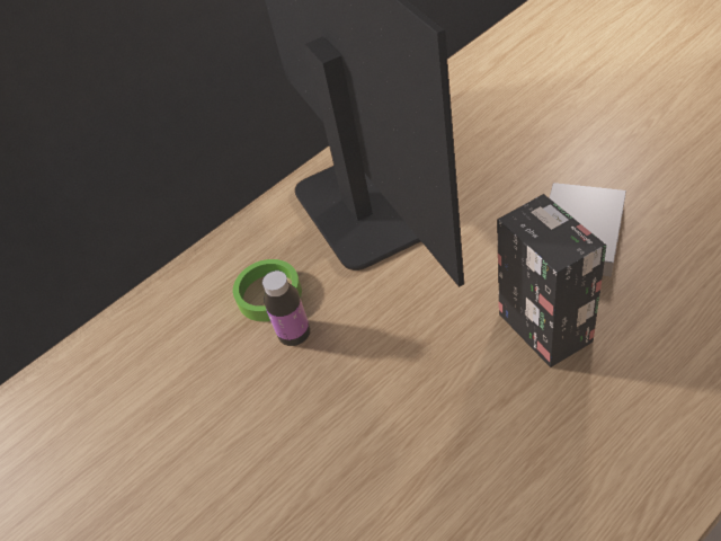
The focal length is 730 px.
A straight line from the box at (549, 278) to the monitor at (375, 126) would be 11.0 inches long.
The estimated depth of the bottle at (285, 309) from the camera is 35.5 inches.
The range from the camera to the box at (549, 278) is 30.4 inches.
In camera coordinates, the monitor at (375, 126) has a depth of 34.9 inches.
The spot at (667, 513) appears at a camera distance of 29.6 inches.
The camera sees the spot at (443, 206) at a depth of 31.3 inches.
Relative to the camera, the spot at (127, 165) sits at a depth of 53.3 inches.
